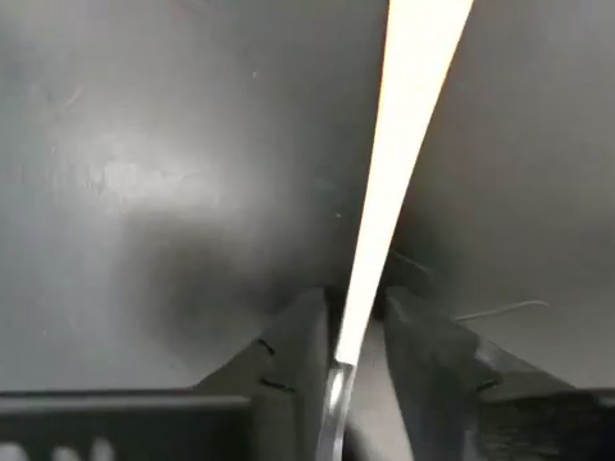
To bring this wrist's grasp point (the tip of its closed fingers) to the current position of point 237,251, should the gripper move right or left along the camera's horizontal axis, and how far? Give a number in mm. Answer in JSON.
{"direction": "left", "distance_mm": 31}

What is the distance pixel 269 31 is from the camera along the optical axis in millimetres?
102

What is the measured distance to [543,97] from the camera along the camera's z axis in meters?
0.099

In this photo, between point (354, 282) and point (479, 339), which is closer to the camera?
point (479, 339)

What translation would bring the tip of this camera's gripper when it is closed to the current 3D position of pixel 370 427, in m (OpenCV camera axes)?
(0.005, 0.034, 0.003)

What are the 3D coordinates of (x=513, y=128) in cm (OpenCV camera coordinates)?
(5.0, -2.5, 10.0)

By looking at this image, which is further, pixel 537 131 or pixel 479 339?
pixel 537 131

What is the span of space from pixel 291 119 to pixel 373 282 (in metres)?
0.045

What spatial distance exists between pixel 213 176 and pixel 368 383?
0.068 m

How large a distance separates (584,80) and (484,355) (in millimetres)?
74

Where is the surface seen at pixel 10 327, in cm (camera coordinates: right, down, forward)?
(-8.3, 2.7, 11.7)

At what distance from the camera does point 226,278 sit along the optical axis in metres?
0.110

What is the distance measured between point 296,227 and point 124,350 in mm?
59

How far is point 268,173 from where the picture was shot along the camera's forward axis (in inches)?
4.17

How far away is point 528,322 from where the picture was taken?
0.347 ft

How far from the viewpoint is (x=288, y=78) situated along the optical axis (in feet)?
0.336

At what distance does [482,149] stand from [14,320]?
5.28 inches

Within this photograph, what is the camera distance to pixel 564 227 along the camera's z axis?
4.01 inches

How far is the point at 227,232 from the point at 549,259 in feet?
0.271

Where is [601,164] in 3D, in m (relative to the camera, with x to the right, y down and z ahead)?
(0.072, -0.016, 0.099)

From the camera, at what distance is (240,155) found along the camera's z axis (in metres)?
0.106

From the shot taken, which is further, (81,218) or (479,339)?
(81,218)

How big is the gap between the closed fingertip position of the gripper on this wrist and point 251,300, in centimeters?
2.7

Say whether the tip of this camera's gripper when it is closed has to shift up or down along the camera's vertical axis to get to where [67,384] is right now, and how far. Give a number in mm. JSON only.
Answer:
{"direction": "down", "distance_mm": 24}

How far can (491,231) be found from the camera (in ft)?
0.341
